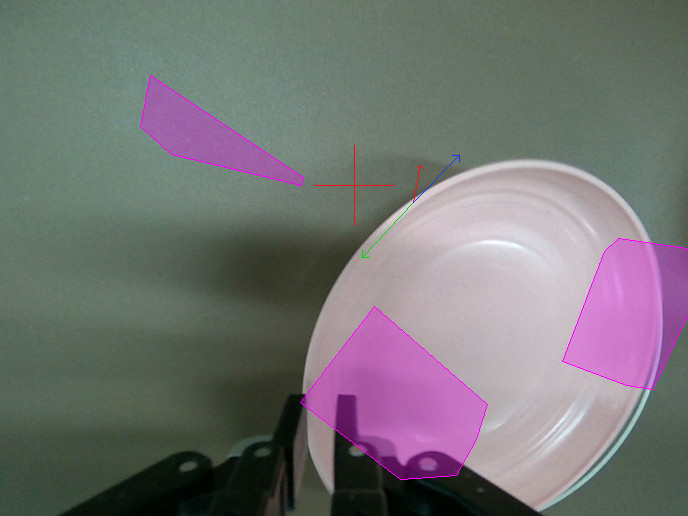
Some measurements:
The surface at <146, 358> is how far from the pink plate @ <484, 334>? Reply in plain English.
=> Between the pink plate @ <484, 334> and the surface at <146, 358>, the distance is 163 millimetres.
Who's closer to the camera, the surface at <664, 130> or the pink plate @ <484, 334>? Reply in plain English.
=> Of the pink plate @ <484, 334> and the surface at <664, 130>, the one nearer the lens is the pink plate @ <484, 334>.
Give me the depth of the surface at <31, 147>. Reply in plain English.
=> The range from the camera to the surface at <31, 147> is 175 millimetres.
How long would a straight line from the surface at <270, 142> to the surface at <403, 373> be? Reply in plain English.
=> Measured point to point, the surface at <270, 142> and the surface at <403, 373> are 124 millimetres apart.
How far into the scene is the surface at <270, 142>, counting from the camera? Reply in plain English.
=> From the lens, the surface at <270, 142> is about 193 millimetres away.
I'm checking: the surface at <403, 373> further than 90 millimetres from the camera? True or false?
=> True
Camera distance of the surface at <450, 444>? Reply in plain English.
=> The surface at <450, 444> lies at roughly 201 millimetres from the camera.
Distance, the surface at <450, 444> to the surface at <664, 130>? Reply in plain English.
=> A straight line from the surface at <450, 444> to the surface at <664, 130> would be 209 millimetres long.
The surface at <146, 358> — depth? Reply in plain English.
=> The surface at <146, 358> lies at roughly 200 millimetres from the camera.
